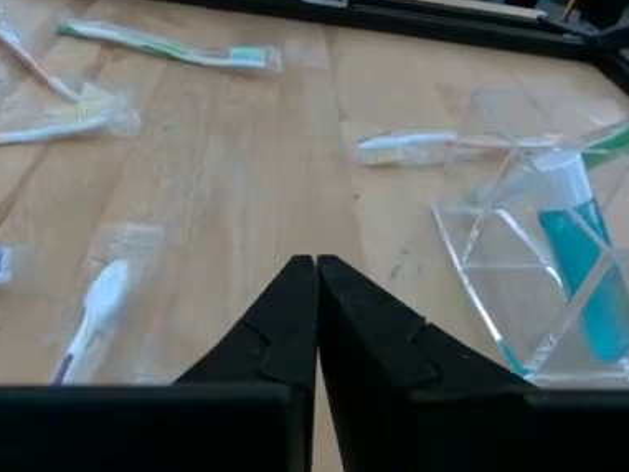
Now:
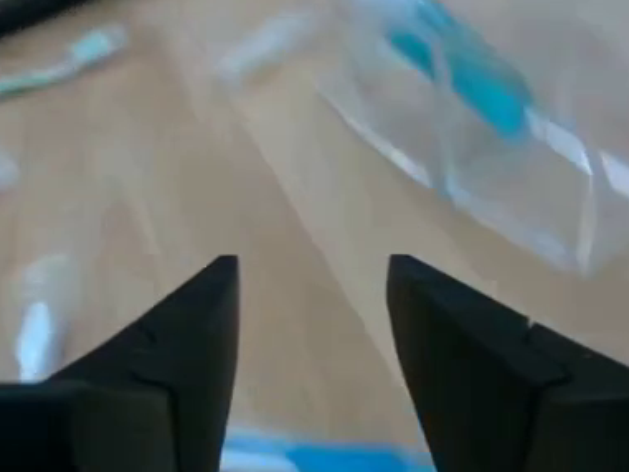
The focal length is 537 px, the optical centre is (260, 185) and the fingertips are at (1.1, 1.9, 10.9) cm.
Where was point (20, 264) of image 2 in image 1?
[110, 213]
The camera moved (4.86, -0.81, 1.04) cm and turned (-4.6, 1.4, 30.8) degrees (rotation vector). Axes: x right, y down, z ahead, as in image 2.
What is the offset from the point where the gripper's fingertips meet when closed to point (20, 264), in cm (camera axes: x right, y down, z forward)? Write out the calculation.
Match in image 1: (110, 213)
Lens distortion: small
Without the rotation = (110, 213) rotated by (4.6, -1.4, -30.8) degrees = (122, 248)
Shift in x = 122 - 20 = 102 px
Pixels from centre = 122 - 260 = -138 px
Depth = (focal length * move right - pixels from centre * move ahead) / shift = (537 * 4.86 - (-138) * 1.04) / 102 = (2609.82 - (-143.52)) / 102 = 2753.34 / 102 = 27.0 cm
Right of the camera = (x - centre x) * depth / focal length = (20 - 260) * 27.0 / 537 = -12.1 cm
Down from the camera = (y - centre y) * depth / focal length = (264 - 185) * 27.0 / 537 = 4.0 cm
From the fingertips = (right, down, depth) - fingertips = (-12.1, 4.0, 27.0) - (1.1, 1.9, 10.9) = (-13.2, 2.1, 16.1) cm
Would closing now pinch that exact spot? no
